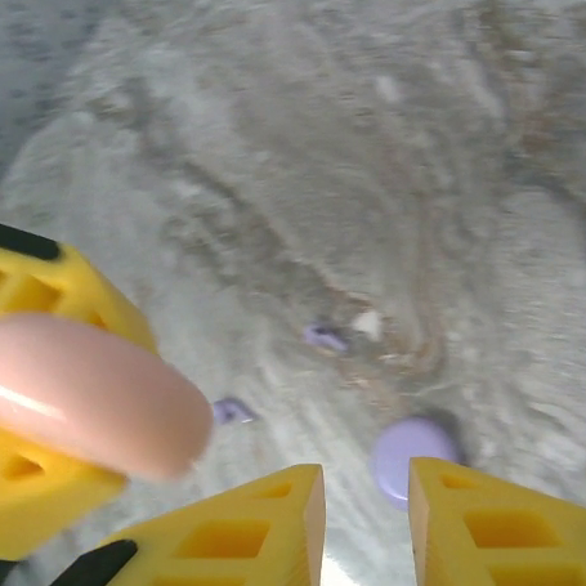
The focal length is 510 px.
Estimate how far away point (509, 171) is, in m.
0.310
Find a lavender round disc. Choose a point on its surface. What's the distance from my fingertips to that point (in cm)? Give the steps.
Where the fingertips would meet: at (365, 482), depth ≈ 9.4 cm
Lavender round disc: at (416, 437), depth ≈ 26.8 cm
Forward = object depth - fingertip depth = 26.8 - 9.4 = 17.4 cm
Right of the fingertips ≈ 2.9 cm
Down from the fingertips ≈ 4.2 cm
Distance = √(forward² + right² + down²) = √(17.4² + 2.9² + 4.2²) = 18.1 cm
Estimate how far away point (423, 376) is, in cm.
29.7
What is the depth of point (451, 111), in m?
0.341
